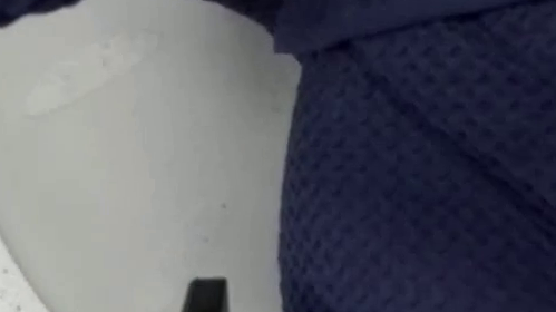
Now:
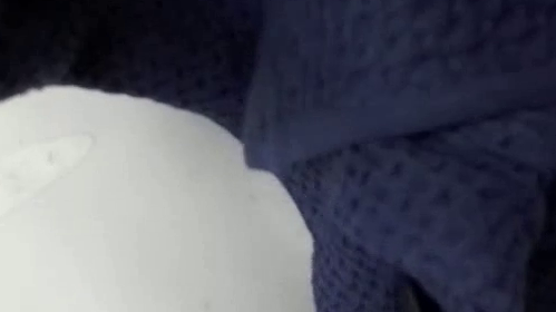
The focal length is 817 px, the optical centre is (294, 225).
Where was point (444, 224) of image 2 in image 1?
[473, 103]
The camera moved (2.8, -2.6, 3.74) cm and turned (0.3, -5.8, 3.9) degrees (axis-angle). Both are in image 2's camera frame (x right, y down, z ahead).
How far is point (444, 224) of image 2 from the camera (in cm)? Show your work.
Same point in image 1: (473, 103)
Lens distortion: small
Corrected for the turn = (473, 103) rotated by (-0.3, 5.8, -3.9) degrees = (553, 89)
Shift in y = 89 - 224 = -135 px
Pixels from centre = 89 - 225 = -136 px
Depth = (focal length * move down - pixels from centre * move ahead) / shift = (817 * (-2.6) - (-136) * 3.74) / (-135) = (-2124.2 - (-508.64)) / (-135) = -1615.56 / (-135) = 12.0 cm
